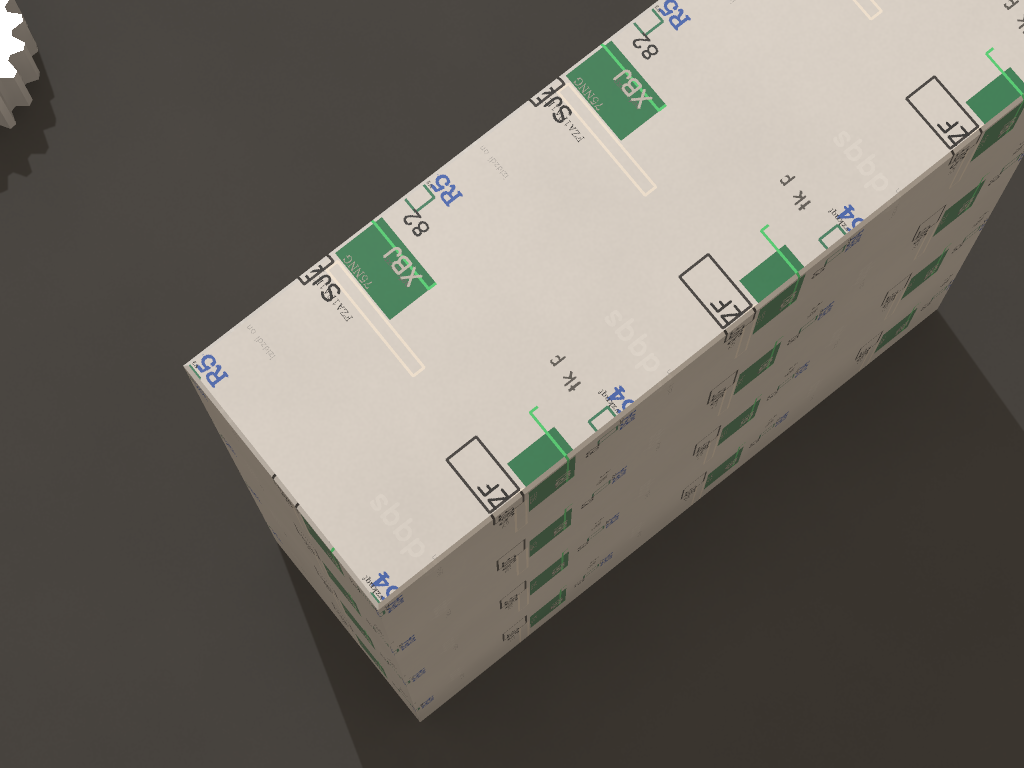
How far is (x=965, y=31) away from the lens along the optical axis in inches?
21.48

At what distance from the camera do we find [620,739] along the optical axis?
0.715 metres

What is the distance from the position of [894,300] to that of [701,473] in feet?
0.205

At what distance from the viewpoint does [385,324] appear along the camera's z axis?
0.534m

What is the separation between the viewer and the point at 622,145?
54.1 cm

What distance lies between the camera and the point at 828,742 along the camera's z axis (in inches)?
28.14

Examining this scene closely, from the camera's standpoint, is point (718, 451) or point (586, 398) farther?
point (718, 451)

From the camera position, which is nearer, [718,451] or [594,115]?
[594,115]

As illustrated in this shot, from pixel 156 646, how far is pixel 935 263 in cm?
21.5

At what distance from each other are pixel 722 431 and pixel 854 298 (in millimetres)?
51

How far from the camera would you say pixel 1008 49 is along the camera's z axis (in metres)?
0.545

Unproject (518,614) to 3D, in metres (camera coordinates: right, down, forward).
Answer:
(0.001, 0.053, 0.670)

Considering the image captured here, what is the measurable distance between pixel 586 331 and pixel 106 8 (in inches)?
10.54

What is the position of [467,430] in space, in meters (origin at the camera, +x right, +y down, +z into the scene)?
(-0.008, 0.008, 0.530)

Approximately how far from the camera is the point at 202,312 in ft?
2.426

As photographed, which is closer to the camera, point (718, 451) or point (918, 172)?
point (918, 172)

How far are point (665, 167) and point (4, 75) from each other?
0.247m

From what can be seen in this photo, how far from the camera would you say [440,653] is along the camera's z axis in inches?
24.93

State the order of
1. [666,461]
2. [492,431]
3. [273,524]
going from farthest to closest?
[273,524] > [666,461] > [492,431]

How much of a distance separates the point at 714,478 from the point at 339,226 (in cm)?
11.7

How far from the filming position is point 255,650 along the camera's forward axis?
72.1 cm

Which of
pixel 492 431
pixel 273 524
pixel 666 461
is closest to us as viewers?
pixel 492 431

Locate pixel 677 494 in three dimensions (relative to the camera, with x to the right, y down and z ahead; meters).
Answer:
(0.039, 0.026, 0.688)
